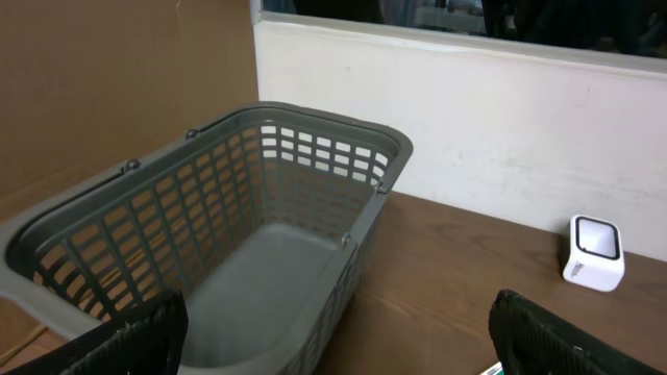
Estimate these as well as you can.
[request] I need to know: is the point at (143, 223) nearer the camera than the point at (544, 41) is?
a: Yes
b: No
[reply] a
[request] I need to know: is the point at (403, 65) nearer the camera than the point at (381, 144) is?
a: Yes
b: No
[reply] b
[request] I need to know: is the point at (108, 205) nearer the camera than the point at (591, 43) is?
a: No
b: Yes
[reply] b
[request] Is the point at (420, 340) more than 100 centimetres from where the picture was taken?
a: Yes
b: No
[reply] b
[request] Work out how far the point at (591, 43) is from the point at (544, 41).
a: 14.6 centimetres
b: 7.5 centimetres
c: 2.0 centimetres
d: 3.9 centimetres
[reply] b
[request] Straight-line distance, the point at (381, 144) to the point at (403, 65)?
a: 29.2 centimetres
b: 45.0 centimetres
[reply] a
